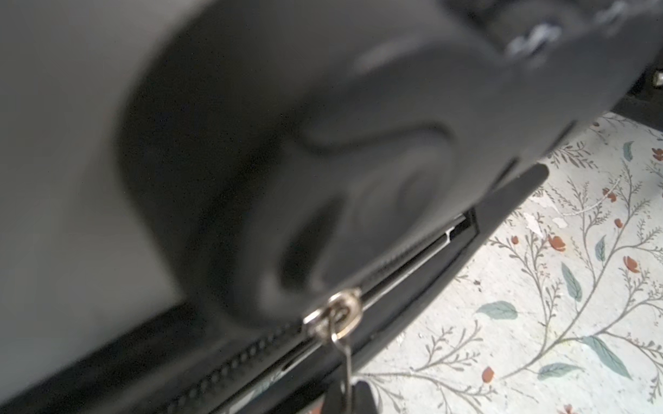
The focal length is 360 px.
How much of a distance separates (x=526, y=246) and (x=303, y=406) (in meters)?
0.189

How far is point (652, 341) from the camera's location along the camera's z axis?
0.711ft

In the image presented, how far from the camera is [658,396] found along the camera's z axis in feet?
0.652

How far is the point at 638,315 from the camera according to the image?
0.735 feet

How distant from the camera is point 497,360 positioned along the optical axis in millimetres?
191

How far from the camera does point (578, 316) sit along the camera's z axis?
0.705 feet

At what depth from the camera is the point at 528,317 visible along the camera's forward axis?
0.682ft

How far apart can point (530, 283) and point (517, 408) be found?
0.229ft

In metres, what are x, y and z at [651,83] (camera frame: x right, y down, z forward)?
(0.162, -0.059, 0.175)

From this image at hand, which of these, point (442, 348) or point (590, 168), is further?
point (590, 168)

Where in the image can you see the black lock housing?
(333, 123)

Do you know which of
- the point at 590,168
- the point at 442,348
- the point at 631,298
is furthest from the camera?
the point at 590,168

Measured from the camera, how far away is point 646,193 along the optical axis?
0.287m

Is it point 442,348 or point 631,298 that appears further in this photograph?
point 631,298

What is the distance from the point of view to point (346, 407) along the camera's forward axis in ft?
0.275

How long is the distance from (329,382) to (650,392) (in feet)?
0.690

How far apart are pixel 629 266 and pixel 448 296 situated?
144 millimetres

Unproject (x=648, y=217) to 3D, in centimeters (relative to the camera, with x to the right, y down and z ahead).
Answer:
(24.6, 0.7, 27.3)
